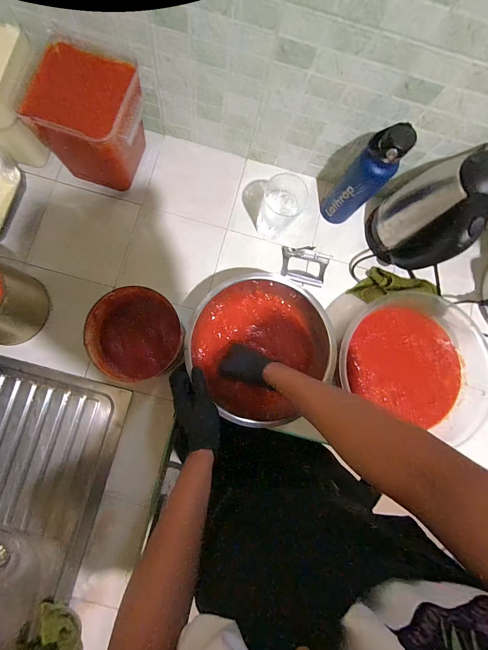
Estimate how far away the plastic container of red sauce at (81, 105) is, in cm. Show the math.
Endpoints: (19, 105), (145, 148)
Physical size ≈ 26.5 cm
Size in pixels = √((145 − 19)² + (148 − 105)²) = 133 px
Focal length ≈ 280 px
Distance from the camera = focal length × physical size / size in pixels = 280 × 26.5 / 133 = 55.8 cm
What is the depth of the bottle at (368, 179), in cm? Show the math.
Endpoints: (409, 123), (329, 223)
Physical size ≈ 25.2 cm
Size in pixels = √((409 − 329)² + (223 − 123)²) = 128 px
Distance from the camera = focal length × physical size / size in pixels = 280 × 25.2 / 128 = 55.1 cm
